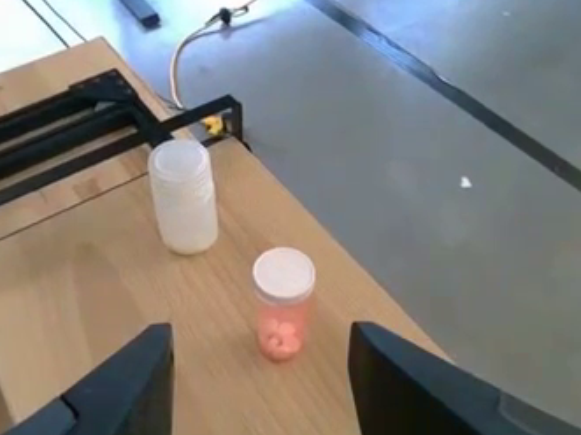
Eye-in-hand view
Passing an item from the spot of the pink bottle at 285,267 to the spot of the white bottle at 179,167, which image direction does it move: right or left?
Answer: left
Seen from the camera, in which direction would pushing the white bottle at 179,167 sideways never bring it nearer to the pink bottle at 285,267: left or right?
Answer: left
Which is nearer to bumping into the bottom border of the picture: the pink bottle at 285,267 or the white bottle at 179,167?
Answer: the pink bottle
